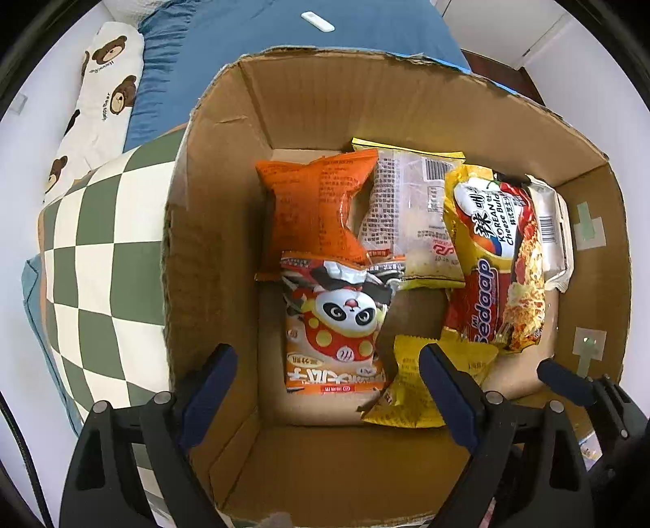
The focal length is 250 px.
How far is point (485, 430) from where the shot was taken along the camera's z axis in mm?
54

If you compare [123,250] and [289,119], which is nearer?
[289,119]

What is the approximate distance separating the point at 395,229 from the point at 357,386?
0.115 m

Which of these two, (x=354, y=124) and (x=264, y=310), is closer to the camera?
(x=354, y=124)

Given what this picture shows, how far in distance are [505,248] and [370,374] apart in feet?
0.450

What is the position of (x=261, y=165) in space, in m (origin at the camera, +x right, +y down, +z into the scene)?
(-0.043, -0.076, 0.158)

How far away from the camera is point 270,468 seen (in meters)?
0.126

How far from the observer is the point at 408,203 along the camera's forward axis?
146 millimetres

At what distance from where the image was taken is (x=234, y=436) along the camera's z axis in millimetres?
124

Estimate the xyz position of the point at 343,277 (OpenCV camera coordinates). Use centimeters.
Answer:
(1.1, 0.2, 14.8)

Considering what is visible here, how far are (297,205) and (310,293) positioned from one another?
0.172 feet

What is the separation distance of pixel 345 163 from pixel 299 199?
38mm

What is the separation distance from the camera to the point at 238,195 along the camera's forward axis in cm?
13.9

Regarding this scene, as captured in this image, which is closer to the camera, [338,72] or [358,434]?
[338,72]

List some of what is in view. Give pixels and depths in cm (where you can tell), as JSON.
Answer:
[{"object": "Sedaap noodle packet", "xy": [492, 264], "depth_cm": 15.2}, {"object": "open cardboard box", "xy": [211, 243], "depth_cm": 11.8}, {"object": "bear-print pillow", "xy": [101, 101]}, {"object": "green-and-white checkered cushion", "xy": [101, 243]}]

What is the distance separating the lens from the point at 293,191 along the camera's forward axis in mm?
142

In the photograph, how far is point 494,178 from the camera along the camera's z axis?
0.175 m

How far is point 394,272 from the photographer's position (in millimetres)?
149
